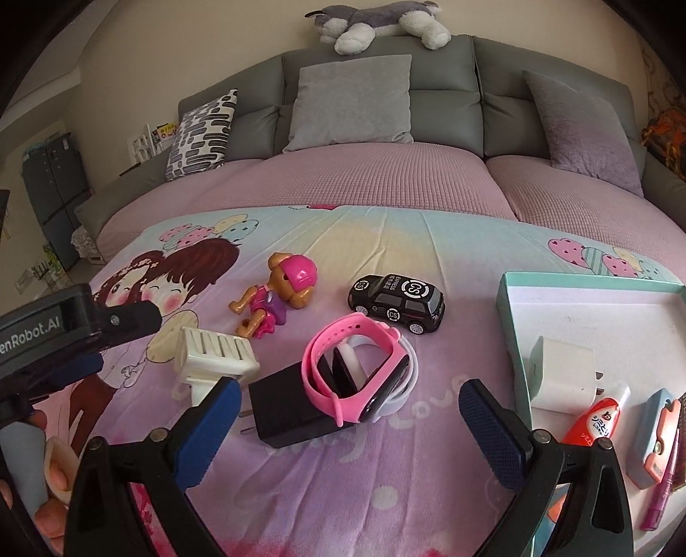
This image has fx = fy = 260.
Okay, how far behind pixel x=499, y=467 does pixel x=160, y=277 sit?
8.3 inches
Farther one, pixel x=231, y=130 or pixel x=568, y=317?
pixel x=231, y=130
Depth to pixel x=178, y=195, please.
27.1 inches
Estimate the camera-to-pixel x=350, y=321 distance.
6.0 inches
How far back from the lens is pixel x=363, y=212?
12.9 inches
